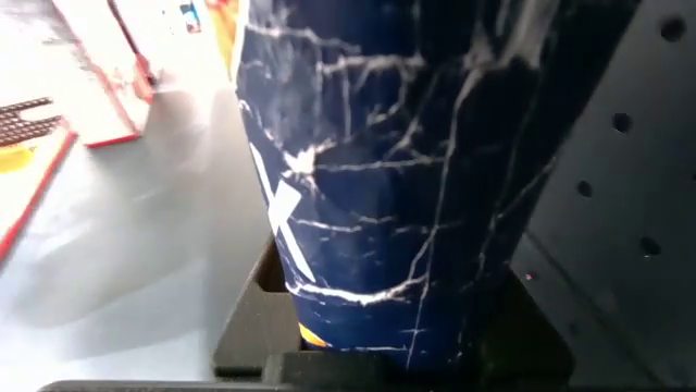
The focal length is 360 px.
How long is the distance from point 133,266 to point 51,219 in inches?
3.77

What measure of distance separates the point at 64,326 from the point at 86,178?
0.144 m

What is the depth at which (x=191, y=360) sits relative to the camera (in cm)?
18.0

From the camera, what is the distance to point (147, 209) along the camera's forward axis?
0.855 feet

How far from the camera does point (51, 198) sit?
280 millimetres

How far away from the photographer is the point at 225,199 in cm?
26.3

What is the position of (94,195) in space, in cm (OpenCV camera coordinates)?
(-19.8, -0.1, 27.7)

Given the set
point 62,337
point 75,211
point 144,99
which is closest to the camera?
point 62,337

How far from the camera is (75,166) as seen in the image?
12.19 inches

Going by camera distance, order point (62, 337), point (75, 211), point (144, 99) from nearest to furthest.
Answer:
1. point (62, 337)
2. point (75, 211)
3. point (144, 99)

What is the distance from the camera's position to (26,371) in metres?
0.180

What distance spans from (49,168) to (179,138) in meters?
0.113

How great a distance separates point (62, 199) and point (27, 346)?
0.421ft

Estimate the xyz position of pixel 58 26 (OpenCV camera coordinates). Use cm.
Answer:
(-21.3, -12.6, 26.0)

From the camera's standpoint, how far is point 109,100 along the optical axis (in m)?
0.304

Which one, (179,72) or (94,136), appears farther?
(179,72)

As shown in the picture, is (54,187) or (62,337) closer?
(62,337)

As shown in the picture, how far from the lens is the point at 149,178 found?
287 millimetres

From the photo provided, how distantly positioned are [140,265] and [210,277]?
4.8cm

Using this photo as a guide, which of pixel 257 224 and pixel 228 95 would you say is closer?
pixel 257 224

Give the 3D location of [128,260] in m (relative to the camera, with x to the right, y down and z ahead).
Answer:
(-0.140, 0.042, 0.228)

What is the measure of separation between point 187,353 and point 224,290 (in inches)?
1.52

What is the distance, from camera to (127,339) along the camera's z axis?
19.0cm
